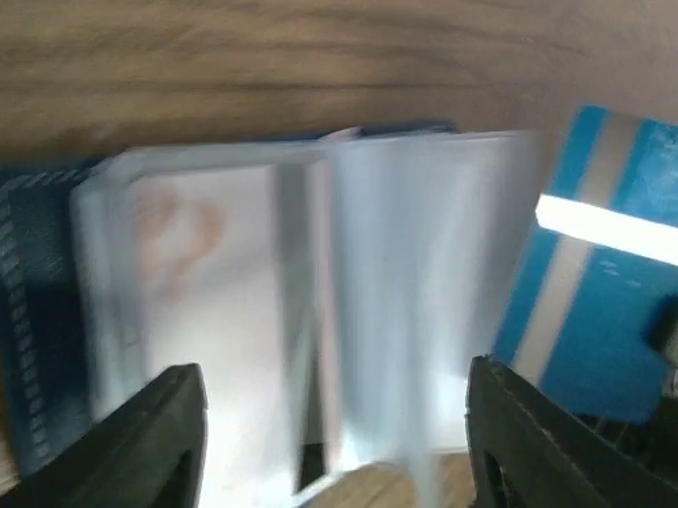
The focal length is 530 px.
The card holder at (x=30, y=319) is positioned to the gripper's left.
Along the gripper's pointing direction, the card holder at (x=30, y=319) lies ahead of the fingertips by 0.7 centimetres.
